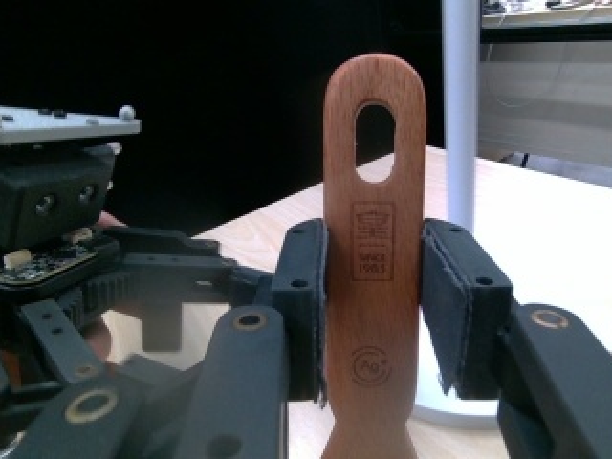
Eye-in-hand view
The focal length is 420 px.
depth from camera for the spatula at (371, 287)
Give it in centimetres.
That's 9.2 centimetres.
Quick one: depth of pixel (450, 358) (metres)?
The depth is 0.077 metres.
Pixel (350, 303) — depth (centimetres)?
The depth is 9.4 centimetres.
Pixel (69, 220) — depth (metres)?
I'd say 0.182 metres.
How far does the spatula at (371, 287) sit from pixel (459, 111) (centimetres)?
It's about 19.7 centimetres.
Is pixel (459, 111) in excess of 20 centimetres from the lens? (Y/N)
Y.
